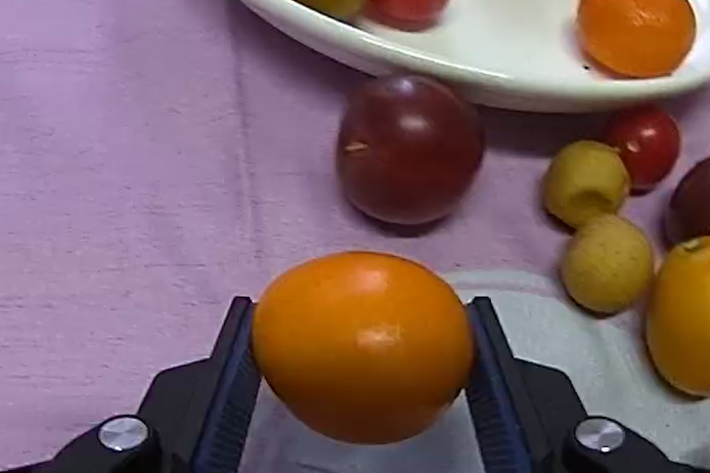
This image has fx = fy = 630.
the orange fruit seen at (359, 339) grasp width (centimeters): 3.7
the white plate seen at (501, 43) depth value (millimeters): 222
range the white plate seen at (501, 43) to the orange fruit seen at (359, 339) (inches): 6.0
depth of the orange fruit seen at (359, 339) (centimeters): 9.6
